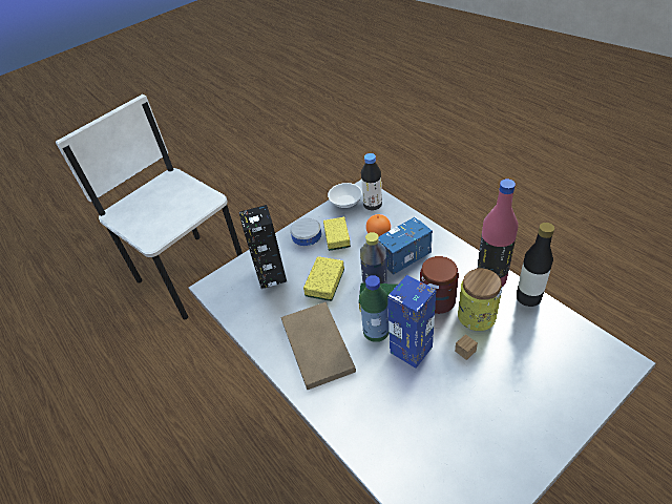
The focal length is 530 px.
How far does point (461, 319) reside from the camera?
48.56 inches

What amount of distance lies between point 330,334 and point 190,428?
1.165 meters

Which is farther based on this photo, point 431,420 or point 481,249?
point 481,249

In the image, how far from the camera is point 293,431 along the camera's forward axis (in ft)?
6.797

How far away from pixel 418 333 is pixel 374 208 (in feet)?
1.784

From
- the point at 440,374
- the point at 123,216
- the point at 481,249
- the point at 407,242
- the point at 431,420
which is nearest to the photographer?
the point at 431,420

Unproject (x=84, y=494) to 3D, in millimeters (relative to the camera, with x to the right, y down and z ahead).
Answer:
(-932, 897, 1979)

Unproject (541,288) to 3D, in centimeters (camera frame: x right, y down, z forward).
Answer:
(46.8, 8.3, 121.6)

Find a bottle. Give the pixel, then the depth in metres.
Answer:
(373, 258), 1.261 metres

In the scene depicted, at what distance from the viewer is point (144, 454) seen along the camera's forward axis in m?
2.064

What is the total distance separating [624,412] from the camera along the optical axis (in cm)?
199.9

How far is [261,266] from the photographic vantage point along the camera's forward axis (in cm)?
132.3

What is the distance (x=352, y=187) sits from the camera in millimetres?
1594

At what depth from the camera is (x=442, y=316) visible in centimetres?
126.7

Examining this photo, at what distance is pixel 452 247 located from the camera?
141.8 centimetres

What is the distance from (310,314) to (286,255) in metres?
0.235

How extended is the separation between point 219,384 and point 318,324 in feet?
3.773

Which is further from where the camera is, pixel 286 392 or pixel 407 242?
pixel 407 242

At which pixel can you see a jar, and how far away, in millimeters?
(442, 280), 1190 millimeters
